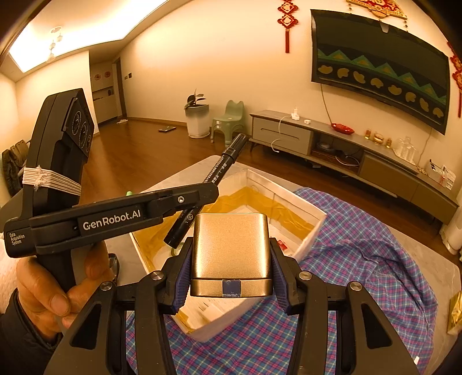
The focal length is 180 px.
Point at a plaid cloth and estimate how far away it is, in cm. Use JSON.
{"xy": [361, 260], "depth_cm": 32.9}
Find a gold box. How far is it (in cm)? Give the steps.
Pixel: (231, 251)
Edge pixels: (191, 256), (270, 255)
Span in the image = sqrt((270 - 191)**2 + (256 - 255)**2) = 79 px
True span ~ 4.5 cm
Depth = focal length * true span / span in the image = 180 * 4.5 / 79 = 10.3 cm
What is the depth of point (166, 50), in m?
2.163
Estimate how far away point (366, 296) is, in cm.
5.2
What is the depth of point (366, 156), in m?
1.069
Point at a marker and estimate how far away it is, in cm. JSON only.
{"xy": [214, 182], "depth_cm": 16.4}
